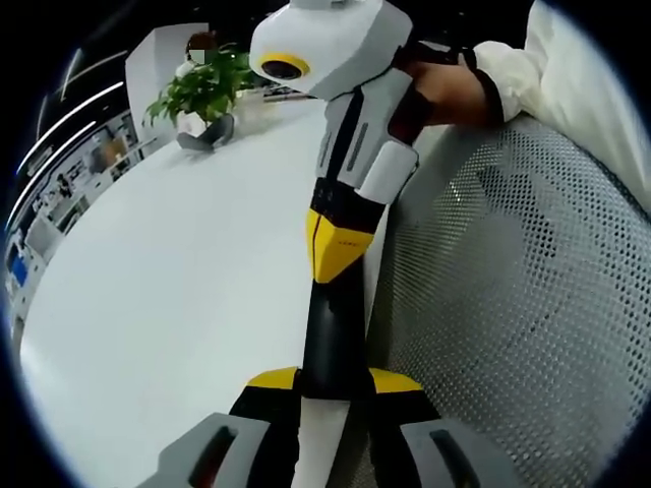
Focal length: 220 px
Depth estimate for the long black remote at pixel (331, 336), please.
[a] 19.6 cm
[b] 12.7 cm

[b] 12.7 cm

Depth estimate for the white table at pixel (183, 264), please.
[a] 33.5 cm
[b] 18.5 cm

[b] 18.5 cm

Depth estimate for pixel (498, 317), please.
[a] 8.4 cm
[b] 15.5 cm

[a] 8.4 cm

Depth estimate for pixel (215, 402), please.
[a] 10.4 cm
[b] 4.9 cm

[a] 10.4 cm

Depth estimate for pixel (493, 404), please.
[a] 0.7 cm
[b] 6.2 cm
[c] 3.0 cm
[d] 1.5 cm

[b] 6.2 cm

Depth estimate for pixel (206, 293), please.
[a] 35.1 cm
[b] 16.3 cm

[b] 16.3 cm

